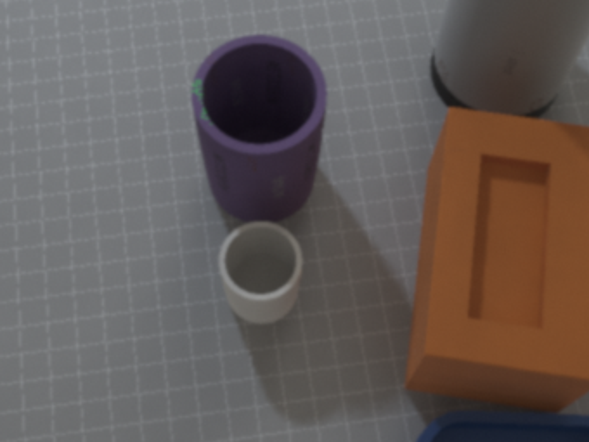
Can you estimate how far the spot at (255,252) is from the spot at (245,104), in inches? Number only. 2.9
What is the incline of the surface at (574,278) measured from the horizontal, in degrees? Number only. 0
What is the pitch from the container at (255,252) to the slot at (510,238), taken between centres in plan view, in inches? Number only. 4.2
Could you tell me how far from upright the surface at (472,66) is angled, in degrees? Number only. 0
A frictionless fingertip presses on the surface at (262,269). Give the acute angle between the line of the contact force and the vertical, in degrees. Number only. 0
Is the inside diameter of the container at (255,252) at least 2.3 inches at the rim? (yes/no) No.
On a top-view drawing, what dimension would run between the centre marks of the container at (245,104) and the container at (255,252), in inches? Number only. 2.4
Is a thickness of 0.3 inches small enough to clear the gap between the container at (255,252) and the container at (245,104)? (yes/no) Yes.
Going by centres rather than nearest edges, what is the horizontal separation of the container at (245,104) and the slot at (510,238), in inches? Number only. 4.8
